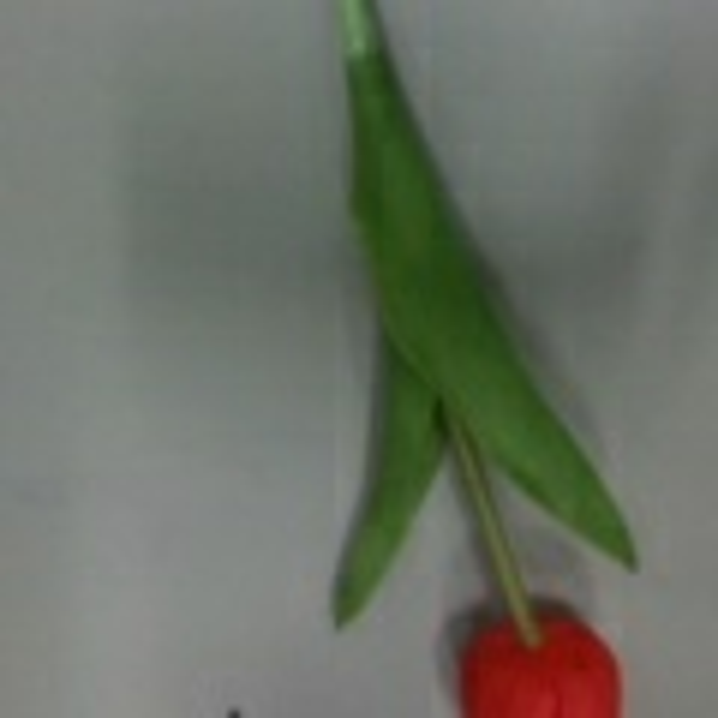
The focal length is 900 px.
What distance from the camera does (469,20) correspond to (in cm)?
16.0

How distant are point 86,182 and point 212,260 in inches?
1.04

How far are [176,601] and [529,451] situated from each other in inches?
3.67

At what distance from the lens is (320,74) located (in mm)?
162

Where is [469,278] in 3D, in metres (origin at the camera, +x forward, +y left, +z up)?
(0.166, -0.015, 0.020)

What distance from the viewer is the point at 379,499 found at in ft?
0.617

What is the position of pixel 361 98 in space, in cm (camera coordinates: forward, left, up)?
(15.5, 0.4, 4.9)

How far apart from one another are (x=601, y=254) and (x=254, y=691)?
131 millimetres

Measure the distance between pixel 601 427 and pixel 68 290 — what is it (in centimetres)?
11.1

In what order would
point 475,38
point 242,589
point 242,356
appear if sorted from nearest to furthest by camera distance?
point 475,38
point 242,356
point 242,589

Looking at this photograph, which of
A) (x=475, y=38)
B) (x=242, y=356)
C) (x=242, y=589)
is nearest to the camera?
(x=475, y=38)

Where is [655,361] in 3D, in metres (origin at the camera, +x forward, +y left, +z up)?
(0.185, -0.054, 0.005)

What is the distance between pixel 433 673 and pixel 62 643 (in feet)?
0.287

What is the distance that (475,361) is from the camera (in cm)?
16.6

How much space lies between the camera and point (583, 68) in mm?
163

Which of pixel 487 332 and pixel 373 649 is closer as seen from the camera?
pixel 487 332

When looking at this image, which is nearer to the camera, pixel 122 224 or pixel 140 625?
pixel 122 224

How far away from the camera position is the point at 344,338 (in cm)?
18.3

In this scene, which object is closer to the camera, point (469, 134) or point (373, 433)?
point (469, 134)

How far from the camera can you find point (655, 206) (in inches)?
6.78

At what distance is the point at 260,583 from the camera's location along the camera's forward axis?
207 millimetres

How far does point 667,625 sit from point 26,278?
15.7 centimetres

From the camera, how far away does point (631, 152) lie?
168 mm
